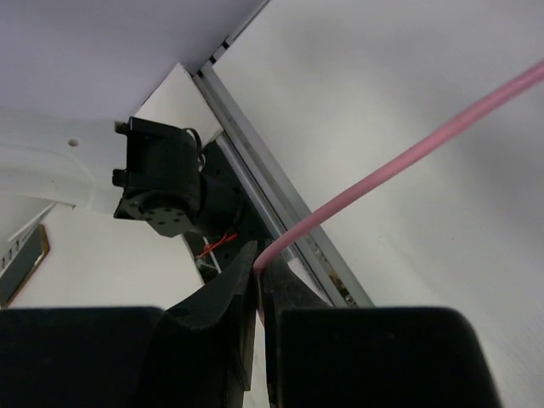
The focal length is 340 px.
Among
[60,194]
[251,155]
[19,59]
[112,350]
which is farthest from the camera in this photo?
[19,59]

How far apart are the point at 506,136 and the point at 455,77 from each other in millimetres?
70

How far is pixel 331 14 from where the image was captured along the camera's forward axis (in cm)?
38.7

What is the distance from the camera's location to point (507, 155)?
0.251 m

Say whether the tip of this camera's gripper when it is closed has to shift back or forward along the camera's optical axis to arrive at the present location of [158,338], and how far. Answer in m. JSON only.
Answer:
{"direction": "back", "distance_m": 0.117}

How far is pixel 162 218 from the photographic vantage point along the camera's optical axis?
0.290 metres

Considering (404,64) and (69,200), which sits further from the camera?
(404,64)

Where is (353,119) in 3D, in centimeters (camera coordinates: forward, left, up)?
(33.5, -7.9, 8.7)

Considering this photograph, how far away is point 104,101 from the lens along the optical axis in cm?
53.1

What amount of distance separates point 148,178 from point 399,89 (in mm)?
240

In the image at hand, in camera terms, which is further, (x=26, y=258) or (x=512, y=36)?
(x=26, y=258)

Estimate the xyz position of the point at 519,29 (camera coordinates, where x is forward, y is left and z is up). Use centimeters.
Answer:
(26.9, -19.9, 14.3)

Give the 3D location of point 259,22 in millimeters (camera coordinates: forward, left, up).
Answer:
(458, 19, 252)

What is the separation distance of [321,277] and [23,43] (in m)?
0.476

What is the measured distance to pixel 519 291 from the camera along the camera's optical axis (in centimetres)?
22.6

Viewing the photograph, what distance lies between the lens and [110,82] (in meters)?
0.513

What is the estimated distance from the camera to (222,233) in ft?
1.230

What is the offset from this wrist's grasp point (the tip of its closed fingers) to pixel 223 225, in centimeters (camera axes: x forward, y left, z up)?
(21.6, 4.9, -0.2)

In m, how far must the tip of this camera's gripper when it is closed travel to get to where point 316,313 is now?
0.117

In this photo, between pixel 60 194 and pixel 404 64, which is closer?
pixel 60 194

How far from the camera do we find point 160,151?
0.275 meters

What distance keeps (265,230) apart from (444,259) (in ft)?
0.557

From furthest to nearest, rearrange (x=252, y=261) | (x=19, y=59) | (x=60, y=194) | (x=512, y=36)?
(x=19, y=59) → (x=512, y=36) → (x=60, y=194) → (x=252, y=261)

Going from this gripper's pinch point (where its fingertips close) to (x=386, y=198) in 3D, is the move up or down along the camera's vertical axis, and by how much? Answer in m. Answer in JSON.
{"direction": "up", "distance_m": 0.026}

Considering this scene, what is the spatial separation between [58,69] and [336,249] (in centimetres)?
45.9

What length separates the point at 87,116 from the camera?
0.542m

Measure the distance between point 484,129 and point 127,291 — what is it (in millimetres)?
461
